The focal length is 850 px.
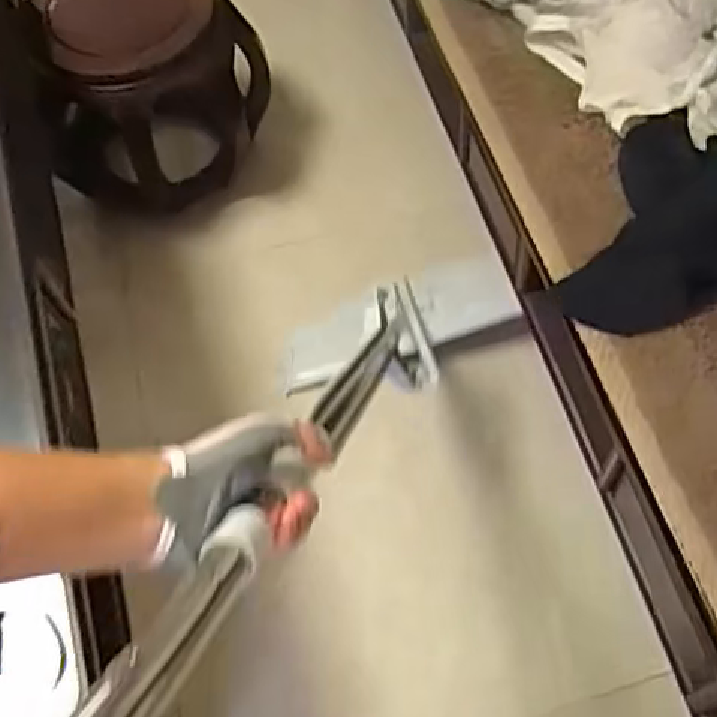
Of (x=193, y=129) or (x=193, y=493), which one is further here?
(x=193, y=129)

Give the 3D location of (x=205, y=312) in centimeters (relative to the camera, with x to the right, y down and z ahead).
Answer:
(-25.8, -8.3, 148.1)

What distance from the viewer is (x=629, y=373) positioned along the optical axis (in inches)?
33.98

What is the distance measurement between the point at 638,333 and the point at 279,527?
0.539 m

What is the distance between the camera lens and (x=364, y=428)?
4.268ft

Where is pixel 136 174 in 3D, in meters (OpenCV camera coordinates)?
(-0.385, -0.325, 1.505)

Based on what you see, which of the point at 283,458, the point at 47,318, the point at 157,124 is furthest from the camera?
the point at 157,124

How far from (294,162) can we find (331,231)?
188 millimetres

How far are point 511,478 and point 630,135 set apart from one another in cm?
55.7

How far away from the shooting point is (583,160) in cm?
100.7

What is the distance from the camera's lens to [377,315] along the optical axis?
40.22 inches

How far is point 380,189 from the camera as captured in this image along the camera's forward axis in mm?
1503

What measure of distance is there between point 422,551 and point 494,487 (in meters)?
0.154

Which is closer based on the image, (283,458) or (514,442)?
(283,458)

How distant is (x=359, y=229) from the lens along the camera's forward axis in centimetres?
146.1

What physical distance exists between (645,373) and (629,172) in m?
0.274

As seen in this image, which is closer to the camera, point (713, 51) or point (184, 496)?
point (184, 496)

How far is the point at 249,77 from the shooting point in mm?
1419

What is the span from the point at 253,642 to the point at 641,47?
3.063 ft

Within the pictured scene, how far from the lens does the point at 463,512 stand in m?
1.279

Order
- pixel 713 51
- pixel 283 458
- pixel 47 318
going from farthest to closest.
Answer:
1. pixel 713 51
2. pixel 47 318
3. pixel 283 458

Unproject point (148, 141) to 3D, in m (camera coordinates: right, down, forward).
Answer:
(-0.362, -0.380, 1.489)

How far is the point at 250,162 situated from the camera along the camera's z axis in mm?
1554
